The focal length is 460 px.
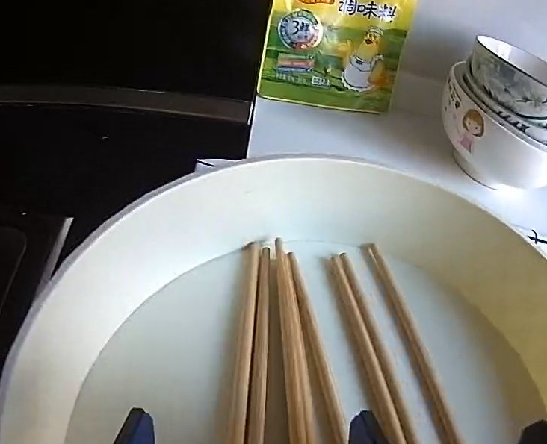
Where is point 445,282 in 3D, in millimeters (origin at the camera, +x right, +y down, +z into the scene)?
(103, 33, 260)

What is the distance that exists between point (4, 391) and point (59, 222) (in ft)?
0.520

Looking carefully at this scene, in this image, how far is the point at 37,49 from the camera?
0.326 m

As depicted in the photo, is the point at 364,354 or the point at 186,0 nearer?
the point at 364,354

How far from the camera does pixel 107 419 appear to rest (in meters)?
0.174

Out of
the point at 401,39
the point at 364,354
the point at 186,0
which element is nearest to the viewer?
the point at 364,354

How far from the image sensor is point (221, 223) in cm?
22.7

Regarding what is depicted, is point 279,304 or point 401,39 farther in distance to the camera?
point 401,39

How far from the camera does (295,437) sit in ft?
0.597

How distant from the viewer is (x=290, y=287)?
232 mm

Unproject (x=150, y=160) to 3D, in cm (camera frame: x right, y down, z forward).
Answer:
(-8.8, -4.6, 32.1)

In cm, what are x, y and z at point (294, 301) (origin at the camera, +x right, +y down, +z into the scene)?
(1.1, 4.0, 22.9)

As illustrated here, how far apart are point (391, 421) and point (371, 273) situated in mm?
87

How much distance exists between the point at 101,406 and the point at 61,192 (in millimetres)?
164

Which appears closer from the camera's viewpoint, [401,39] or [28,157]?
[28,157]

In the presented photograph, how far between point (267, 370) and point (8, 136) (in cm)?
27.7

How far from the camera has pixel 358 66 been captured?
386mm

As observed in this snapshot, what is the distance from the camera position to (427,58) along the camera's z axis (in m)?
0.405

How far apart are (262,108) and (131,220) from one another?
0.238 meters

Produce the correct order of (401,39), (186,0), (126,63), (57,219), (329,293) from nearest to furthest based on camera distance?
1. (329,293)
2. (57,219)
3. (186,0)
4. (126,63)
5. (401,39)

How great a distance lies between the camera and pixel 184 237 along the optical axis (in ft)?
0.709

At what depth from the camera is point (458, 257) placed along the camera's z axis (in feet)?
0.816

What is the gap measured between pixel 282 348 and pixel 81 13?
28.6cm
